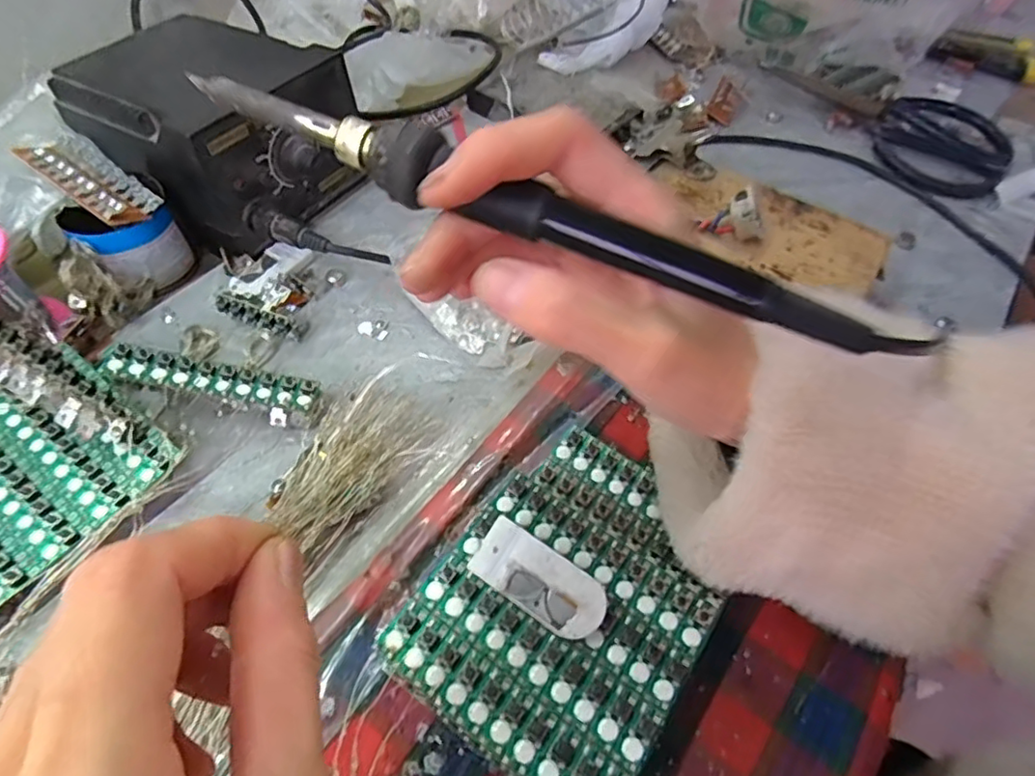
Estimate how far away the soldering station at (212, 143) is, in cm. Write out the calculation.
Edges: (54, 103), (355, 105)
Actual size ≈ 18.7 cm
Size in the image = √((355 - 54)² + (105 - 103)²) = 301 px
Focal length ≈ 600 px
Distance = focal length · actual size / size in the image = 600 · 18.7 / 301 = 37.3 cm
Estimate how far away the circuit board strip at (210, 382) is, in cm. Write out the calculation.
Edges: (101, 359), (317, 401)
Actual size ≈ 10.5 cm
Size in the image = √((317 - 101)² + (401 - 359)²) = 220 px
Distance = focal length · actual size / size in the image = 600 · 10.5 / 220 = 28.6 cm
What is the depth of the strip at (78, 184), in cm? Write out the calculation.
Edges: (27, 138), (136, 223)
Actual size ≈ 7.7 cm
Size in the image = √((136 - 27)² + (223 - 138)²) = 138 px
Distance = focal length · actual size / size in the image = 600 · 7.7 / 138 = 33.5 cm
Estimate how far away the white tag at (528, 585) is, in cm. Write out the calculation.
Edges: (481, 540), (601, 625)
Actual size ≈ 5.4 cm
Size in the image = √((601 - 481)² + (625 - 540)²) = 147 px
Distance = focal length · actual size / size in the image = 600 · 5.4 / 147 = 22.0 cm
